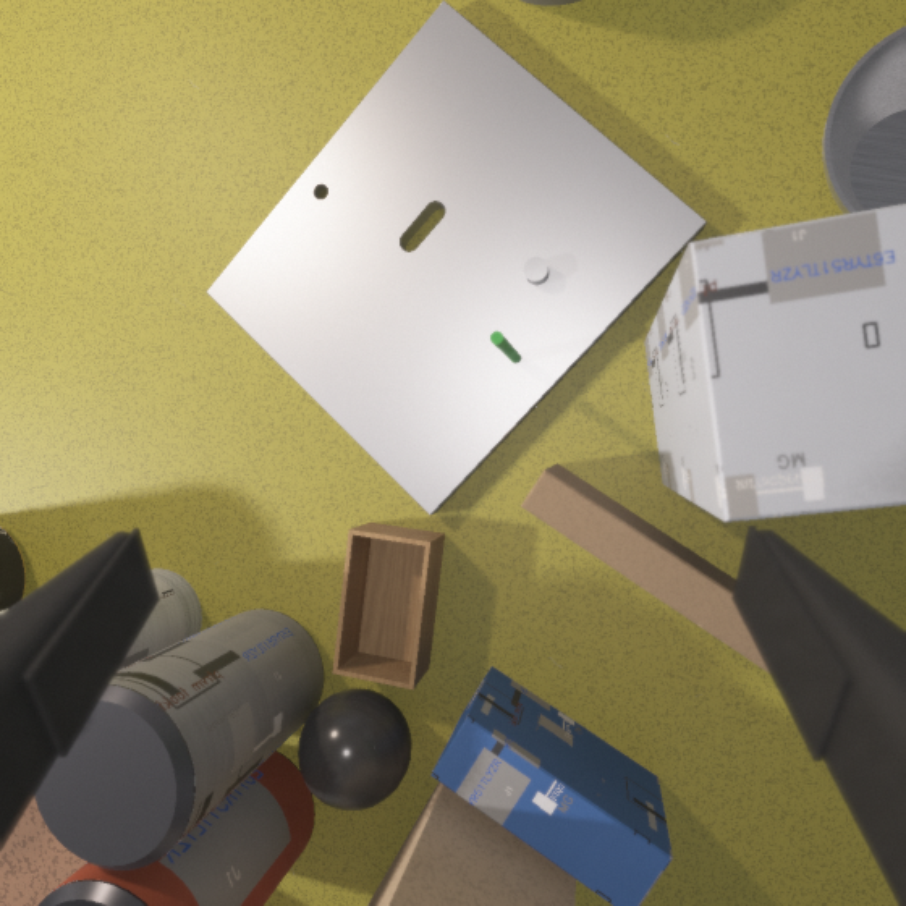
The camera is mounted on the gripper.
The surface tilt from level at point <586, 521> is 0°.
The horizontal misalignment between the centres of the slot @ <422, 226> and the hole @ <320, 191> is 5.5 centimetres.
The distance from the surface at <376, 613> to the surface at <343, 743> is 6.5 centimetres.
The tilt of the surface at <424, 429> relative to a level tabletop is 0°.
